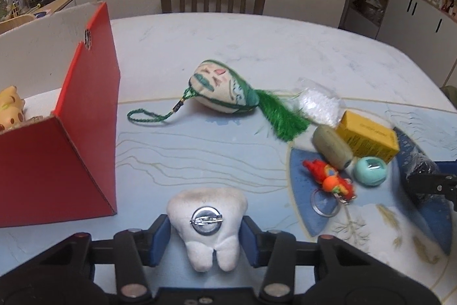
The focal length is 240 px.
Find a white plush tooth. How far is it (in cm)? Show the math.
Location: (208, 225)
Edge pixels: (206, 188), (208, 269)
Size in the image = √((208 - 206)² + (269 - 188)²) = 81 px
Physical size ≈ 5.1 cm
Distance from the camera = focal length · physical size / size in the image = 240 · 5.1 / 81 = 15.1 cm
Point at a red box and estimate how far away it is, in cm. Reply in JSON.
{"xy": [49, 166], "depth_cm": 11.8}
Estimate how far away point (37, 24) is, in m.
0.203
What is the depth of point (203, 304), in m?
0.055
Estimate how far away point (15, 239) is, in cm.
15.8
